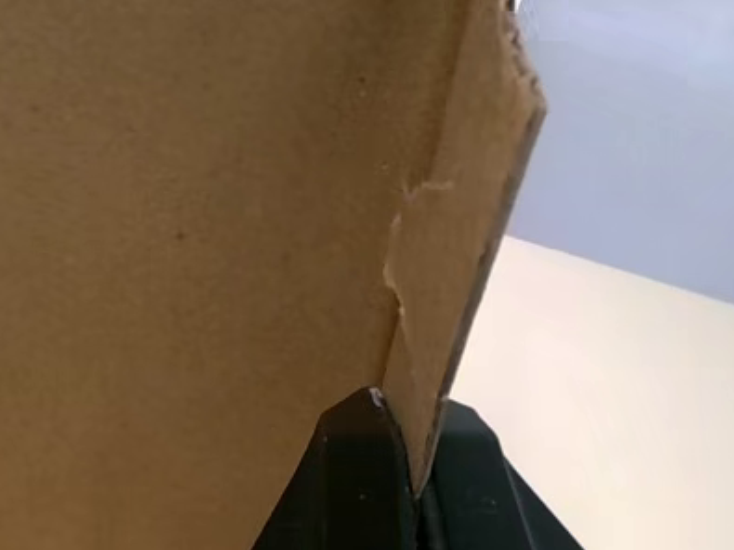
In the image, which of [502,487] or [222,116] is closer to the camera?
[502,487]

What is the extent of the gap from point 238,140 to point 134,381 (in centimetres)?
4.6

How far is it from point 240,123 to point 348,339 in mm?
33

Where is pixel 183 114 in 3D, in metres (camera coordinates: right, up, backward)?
(-0.024, 0.021, -0.095)

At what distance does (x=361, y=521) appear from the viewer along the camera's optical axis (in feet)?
0.208

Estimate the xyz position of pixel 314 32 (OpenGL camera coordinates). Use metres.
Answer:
(-0.006, 0.029, -0.089)

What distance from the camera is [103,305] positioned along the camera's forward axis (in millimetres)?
110

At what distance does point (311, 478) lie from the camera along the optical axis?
7.0 centimetres

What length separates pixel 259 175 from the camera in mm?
97

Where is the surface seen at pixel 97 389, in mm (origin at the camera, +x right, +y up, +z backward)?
(-45, -19, -119)

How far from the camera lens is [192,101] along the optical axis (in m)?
0.094

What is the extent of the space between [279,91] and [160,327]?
0.041 m

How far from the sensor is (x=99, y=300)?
4.34 inches

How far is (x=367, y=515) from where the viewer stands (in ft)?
0.209

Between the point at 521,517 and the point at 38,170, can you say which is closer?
the point at 521,517

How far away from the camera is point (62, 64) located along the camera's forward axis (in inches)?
3.72

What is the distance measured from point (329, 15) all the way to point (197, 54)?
1.7cm

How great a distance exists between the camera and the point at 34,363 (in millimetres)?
119

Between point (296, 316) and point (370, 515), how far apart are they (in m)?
0.045

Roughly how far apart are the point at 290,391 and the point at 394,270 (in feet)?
0.096

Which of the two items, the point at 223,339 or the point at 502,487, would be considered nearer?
the point at 502,487
